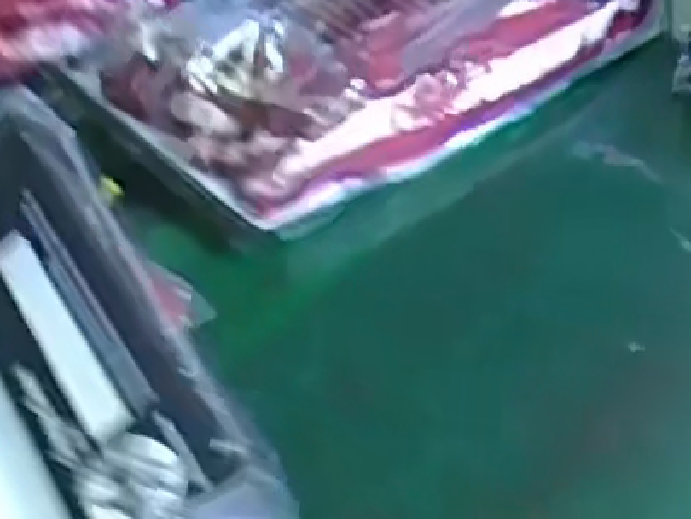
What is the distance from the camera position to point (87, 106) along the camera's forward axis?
0.886 m

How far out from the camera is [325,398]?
62.3cm

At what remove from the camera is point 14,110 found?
0.696 metres

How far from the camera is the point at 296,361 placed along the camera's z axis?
0.639 metres

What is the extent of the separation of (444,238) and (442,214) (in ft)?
0.112

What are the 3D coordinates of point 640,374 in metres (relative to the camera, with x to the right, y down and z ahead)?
(0.158, 0.062, 0.610)

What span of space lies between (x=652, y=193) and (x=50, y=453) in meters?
0.414

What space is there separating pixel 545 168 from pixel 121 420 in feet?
1.197

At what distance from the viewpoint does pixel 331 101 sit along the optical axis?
2.626ft

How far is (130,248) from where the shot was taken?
66.2 cm

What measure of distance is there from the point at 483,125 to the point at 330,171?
0.427ft

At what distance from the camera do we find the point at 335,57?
2.694ft

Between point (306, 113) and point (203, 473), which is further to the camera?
point (306, 113)

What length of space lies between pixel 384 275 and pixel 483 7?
0.269 m

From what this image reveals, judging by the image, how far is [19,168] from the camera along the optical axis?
2.109 feet

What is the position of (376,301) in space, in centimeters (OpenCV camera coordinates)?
(1.8, 2.5, 68.5)

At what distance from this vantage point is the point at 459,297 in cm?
67.2

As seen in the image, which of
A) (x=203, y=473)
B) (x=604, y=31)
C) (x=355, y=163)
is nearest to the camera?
(x=203, y=473)

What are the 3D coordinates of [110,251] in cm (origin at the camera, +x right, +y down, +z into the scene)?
(-12.9, -0.4, 63.8)

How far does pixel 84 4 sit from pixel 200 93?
253mm

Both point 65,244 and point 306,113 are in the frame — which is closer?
point 65,244

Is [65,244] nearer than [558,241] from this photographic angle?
Yes

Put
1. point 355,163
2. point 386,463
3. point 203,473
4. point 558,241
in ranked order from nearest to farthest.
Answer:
point 203,473, point 386,463, point 558,241, point 355,163
